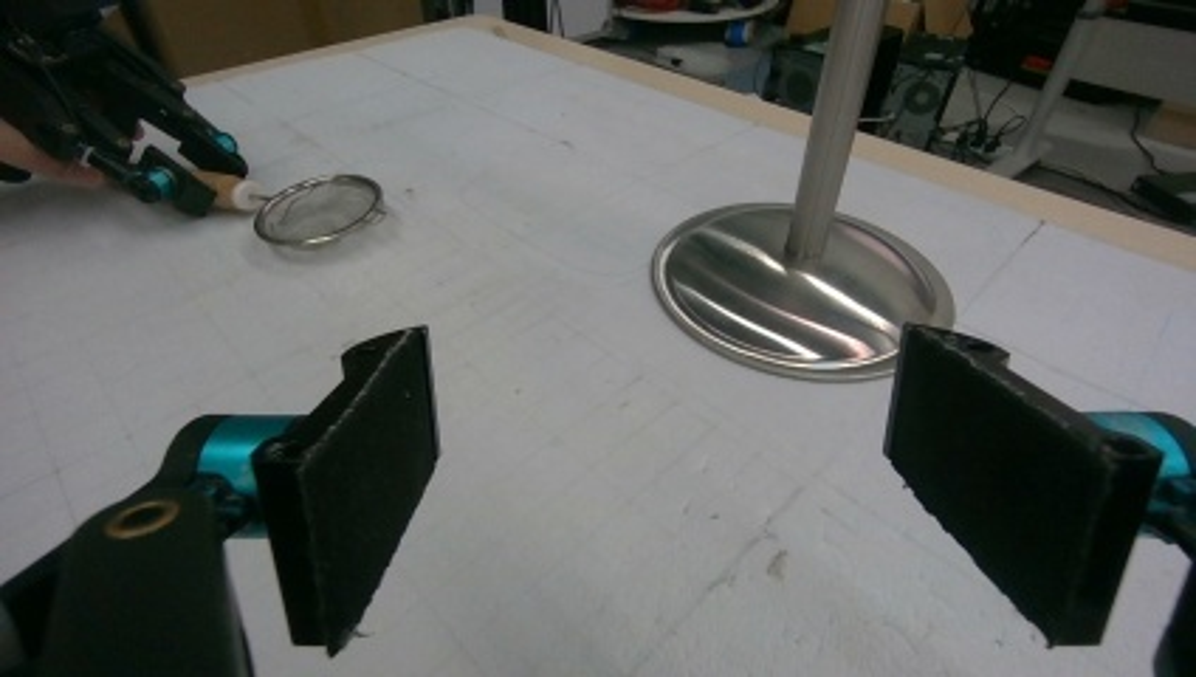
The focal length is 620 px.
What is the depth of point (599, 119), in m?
0.47
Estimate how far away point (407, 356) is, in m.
0.09
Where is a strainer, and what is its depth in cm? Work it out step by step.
Pixel: (320, 210)
Edges: (261, 236), (376, 183)
Apparent size = √((376 − 261)² + (236 − 183)²) = 127 px
Physical size ≈ 7.3 cm
Distance from the camera = focal length × physical size / apparent size = 620 × 7.3 / 127 = 35.6 cm
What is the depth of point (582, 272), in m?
0.32
